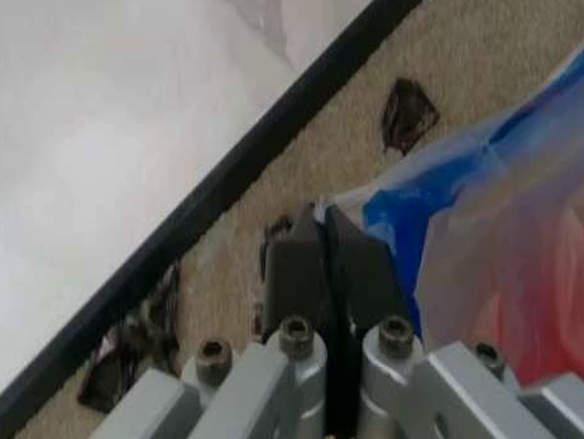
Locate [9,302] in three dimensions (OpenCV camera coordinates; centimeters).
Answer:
(-21.9, 4.8, 31.1)

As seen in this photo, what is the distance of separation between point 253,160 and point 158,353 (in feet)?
0.56

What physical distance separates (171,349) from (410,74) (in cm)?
32.4

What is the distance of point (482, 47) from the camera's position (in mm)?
434

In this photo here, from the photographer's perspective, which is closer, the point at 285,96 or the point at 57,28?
the point at 57,28

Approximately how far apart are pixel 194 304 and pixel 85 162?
16.1cm

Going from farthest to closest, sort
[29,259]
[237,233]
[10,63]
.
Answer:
[237,233]
[29,259]
[10,63]

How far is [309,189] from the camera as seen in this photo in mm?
422

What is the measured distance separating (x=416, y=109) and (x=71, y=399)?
0.41 m

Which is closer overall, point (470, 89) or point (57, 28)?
point (57, 28)

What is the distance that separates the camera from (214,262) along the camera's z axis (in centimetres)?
41.6

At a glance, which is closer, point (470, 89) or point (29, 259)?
point (29, 259)

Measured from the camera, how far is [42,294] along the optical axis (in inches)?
13.00

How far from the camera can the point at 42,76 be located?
233 mm

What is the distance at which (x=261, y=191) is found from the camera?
0.43 meters

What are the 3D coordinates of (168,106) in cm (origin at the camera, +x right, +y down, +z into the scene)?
(-9.3, -6.4, 30.9)

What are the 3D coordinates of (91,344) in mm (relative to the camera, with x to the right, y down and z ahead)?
(-198, 93, 399)

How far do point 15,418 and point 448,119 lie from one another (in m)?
0.48

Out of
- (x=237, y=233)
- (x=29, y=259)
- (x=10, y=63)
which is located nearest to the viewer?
(x=10, y=63)

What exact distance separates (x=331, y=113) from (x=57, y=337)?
12.37 inches

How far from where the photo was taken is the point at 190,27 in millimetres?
281

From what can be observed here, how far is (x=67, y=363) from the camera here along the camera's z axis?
0.39 m

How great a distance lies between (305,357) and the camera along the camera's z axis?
0.287 ft
